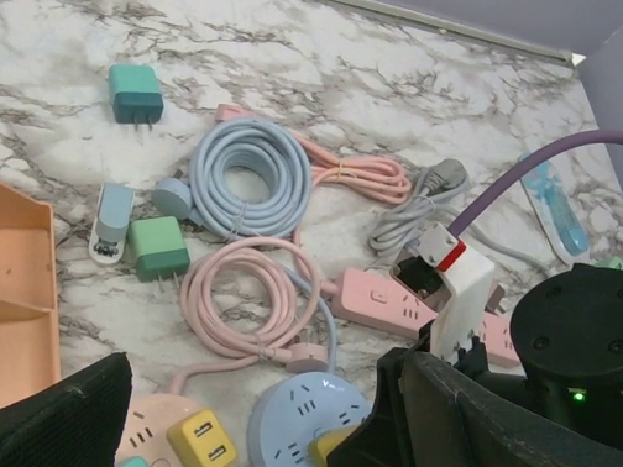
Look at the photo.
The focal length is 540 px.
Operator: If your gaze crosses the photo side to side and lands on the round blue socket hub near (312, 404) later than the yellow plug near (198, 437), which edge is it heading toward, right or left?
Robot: right
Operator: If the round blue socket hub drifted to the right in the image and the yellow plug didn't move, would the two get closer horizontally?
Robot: no
